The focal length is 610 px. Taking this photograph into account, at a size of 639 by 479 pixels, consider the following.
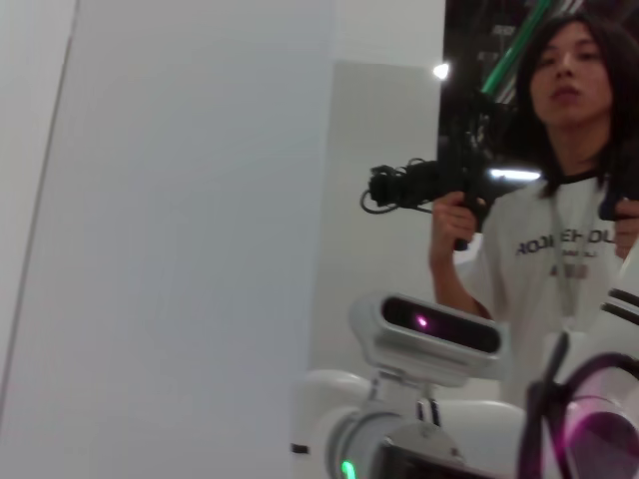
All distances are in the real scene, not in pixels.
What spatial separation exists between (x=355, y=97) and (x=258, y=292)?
95.9 cm

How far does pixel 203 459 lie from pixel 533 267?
687 millimetres

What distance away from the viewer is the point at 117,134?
856mm

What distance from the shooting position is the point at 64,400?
770 mm

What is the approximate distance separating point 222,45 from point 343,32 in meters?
0.888

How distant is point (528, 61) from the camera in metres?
1.135

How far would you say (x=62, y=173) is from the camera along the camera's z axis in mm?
835

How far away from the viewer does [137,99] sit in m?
0.872

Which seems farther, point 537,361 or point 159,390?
point 537,361

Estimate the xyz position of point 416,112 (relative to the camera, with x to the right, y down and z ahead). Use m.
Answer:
(0.268, -0.335, 1.573)

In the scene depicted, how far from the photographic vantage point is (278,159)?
2.880 ft

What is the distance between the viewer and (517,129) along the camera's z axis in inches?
46.35

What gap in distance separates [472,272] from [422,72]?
1.983 ft

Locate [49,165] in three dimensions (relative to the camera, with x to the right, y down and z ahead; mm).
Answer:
(-358, -105, 835)

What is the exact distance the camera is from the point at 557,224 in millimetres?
1101

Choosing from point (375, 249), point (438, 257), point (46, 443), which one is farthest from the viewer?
point (375, 249)

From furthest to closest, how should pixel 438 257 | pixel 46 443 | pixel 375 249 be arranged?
pixel 375 249 > pixel 438 257 > pixel 46 443

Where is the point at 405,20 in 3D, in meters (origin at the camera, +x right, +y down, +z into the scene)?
(0.248, -0.591, 1.632)

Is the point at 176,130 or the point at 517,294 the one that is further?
the point at 517,294

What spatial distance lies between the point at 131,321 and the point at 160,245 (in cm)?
10.7

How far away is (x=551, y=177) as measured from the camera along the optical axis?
1.128m

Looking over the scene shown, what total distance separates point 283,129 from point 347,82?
0.839 metres
